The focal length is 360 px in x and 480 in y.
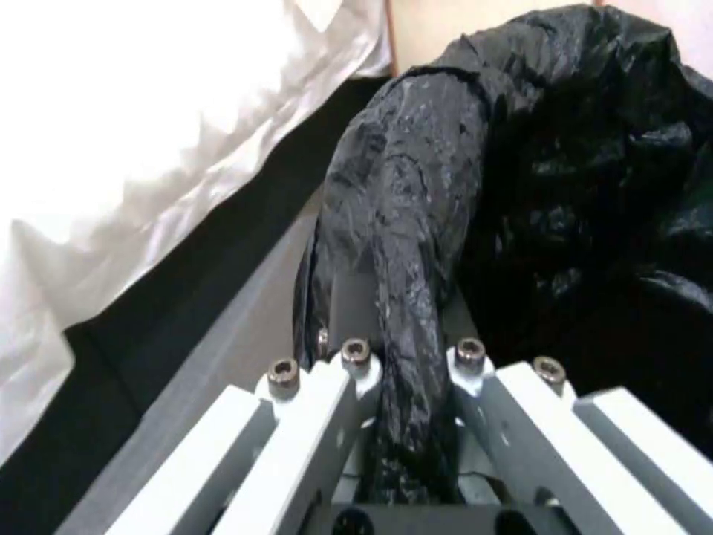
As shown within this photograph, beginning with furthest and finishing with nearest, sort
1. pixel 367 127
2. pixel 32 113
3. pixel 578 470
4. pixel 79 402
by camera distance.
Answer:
pixel 79 402 → pixel 32 113 → pixel 367 127 → pixel 578 470

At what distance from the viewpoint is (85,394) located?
1.186ft

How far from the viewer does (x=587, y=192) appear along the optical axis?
17.0 cm

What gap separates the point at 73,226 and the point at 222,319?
0.821 ft

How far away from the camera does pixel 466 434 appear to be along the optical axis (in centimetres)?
9.2

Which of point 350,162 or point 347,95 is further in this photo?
point 347,95

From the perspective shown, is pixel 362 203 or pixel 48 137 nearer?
pixel 362 203

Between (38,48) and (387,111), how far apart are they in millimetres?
298

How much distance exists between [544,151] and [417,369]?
11.4cm

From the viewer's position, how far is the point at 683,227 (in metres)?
0.162

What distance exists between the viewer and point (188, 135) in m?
0.376

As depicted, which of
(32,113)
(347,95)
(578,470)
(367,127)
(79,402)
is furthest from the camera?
(347,95)

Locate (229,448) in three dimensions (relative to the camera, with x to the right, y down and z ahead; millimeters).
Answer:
(-25, 28, 73)

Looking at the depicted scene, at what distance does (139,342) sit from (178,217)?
119 millimetres

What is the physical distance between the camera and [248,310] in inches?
21.62

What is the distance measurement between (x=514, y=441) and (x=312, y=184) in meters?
0.654

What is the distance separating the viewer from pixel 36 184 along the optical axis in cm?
25.5

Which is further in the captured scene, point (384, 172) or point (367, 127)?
point (367, 127)

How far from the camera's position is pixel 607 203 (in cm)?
17.2

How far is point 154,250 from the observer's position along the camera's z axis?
0.369 metres

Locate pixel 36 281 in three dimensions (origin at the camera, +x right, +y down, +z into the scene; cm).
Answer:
(-22.7, 0.8, 25.6)

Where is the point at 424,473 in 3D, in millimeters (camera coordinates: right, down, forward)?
(17, 37, 87)

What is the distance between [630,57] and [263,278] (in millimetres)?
518
